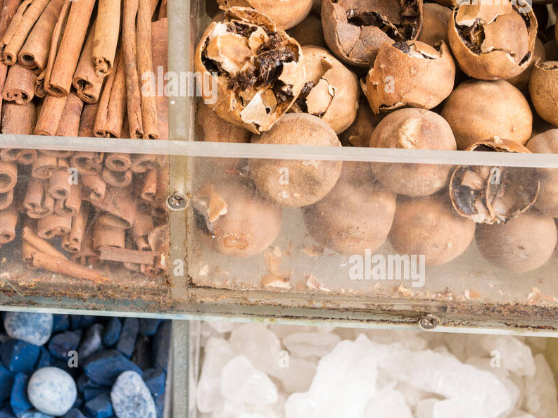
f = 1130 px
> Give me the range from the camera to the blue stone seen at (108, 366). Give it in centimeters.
Approx. 45.9 cm.
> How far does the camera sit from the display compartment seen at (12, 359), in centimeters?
Approx. 46.4 cm.
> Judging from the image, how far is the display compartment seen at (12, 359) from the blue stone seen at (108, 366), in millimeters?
Approx. 40 mm.
